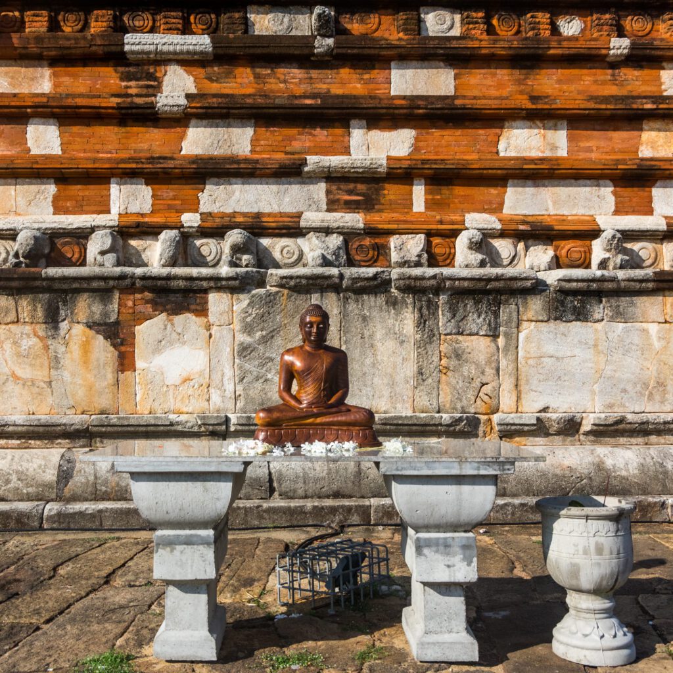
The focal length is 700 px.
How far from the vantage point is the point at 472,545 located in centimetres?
373

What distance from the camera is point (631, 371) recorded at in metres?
7.04

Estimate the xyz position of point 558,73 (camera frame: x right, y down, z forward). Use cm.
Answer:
(251, -296, 787)

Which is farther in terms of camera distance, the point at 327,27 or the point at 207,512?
the point at 327,27

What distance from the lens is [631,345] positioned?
7043 mm

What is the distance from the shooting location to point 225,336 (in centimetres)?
694

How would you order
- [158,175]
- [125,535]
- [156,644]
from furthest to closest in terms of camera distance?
[158,175], [125,535], [156,644]

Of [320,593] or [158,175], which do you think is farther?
[158,175]

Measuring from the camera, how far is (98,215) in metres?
7.37

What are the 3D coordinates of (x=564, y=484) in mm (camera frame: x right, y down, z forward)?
(2185, 1422, 6688)

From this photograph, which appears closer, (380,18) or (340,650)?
(340,650)

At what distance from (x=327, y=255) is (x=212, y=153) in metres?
1.75

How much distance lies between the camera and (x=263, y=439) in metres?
4.61

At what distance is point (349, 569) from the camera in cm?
448

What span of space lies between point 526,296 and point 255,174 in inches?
123

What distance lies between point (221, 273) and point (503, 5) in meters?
4.53

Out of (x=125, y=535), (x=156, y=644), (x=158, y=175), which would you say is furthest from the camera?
(x=158, y=175)

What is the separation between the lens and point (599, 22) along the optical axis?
7945 mm

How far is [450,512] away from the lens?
147 inches

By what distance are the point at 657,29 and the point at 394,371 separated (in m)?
5.08

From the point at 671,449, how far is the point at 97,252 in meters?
6.07

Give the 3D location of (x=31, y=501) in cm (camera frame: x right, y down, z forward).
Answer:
(-285, 154, 651)

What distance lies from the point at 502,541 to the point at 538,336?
213 centimetres
